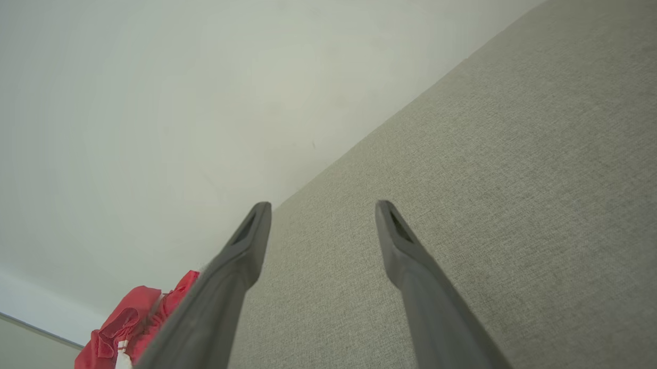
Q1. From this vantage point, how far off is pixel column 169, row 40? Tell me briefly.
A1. 22 inches, roughly.

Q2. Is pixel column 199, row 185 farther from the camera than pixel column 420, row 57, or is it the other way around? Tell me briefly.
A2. Looks like pixel column 199, row 185.

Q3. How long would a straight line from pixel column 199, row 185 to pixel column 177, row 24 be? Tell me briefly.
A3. Looks like 15 inches.

